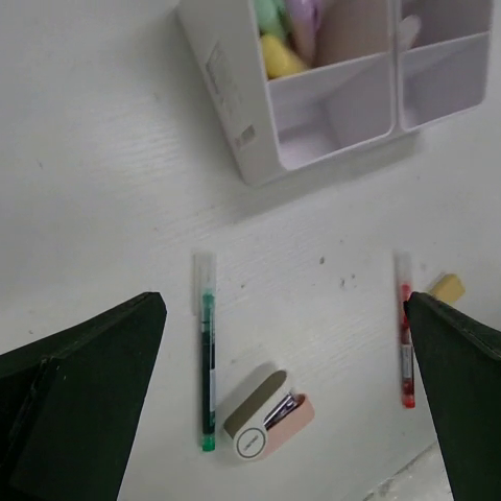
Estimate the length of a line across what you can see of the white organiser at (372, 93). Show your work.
True size ≈ 21.2 cm
Edges: (210, 92), (484, 92)
Size in the image = 484 − 210 = 274 px
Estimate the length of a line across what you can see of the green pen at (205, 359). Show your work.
True size ≈ 13.9 cm
Edges: (205, 253), (205, 451)
Size in the image = 451 − 253 = 198 px
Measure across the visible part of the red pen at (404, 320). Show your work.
True size ≈ 14.0 cm
Edges: (402, 252), (408, 408)
Size in the image = √((408 − 402)² + (408 − 252)²) = 156 px
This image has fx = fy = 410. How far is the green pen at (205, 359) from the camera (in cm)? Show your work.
Distance = focal length × true size / size in the image = 410 × 13.9 / 198 = 28.8 cm
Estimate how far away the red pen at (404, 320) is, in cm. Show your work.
Distance = focal length × true size / size in the image = 410 × 14.0 / 156 = 36.8 cm
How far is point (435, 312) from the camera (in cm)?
12.3
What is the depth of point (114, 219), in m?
0.269
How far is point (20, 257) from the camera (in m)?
0.245
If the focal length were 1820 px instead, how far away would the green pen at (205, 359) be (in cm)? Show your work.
Distance = focal length × true size / size in the image = 1820 × 13.9 / 198 = 127.8 cm
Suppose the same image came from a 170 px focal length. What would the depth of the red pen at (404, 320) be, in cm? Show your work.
Distance = focal length × true size / size in the image = 170 × 14.0 / 156 = 15.3 cm
